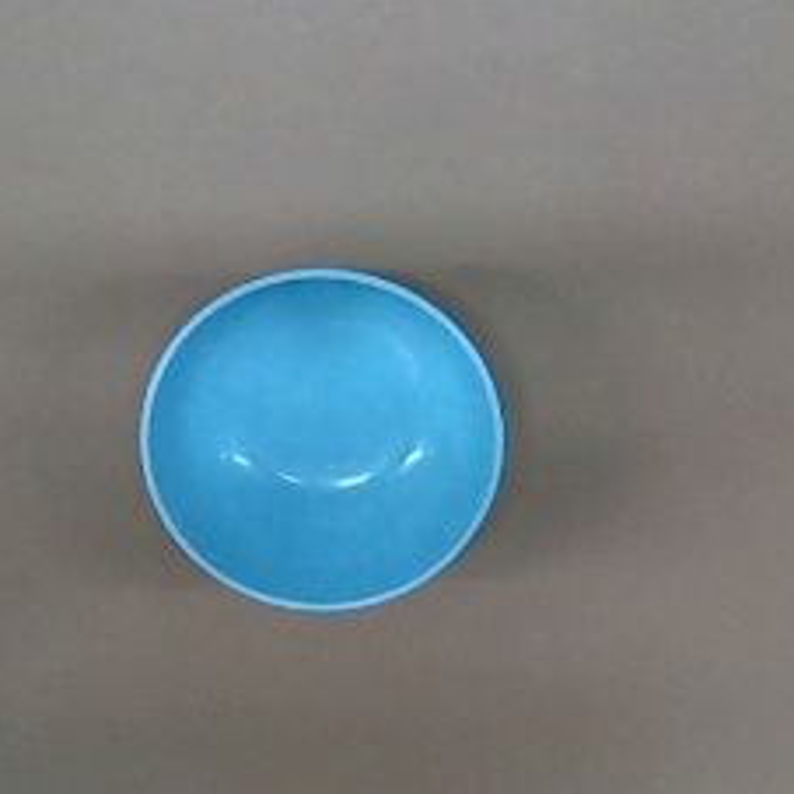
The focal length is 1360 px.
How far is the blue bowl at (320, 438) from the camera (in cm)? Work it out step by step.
True span ~ 13.5 cm
Edge pixels: (141, 440), (501, 440)
Span in the image = 501 - 141 = 360 px
Distance = focal length * true span / span in the image = 1360 * 13.5 / 360 = 51.0 cm
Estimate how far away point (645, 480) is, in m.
0.568
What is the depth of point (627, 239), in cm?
54.1
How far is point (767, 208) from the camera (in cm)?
54.0
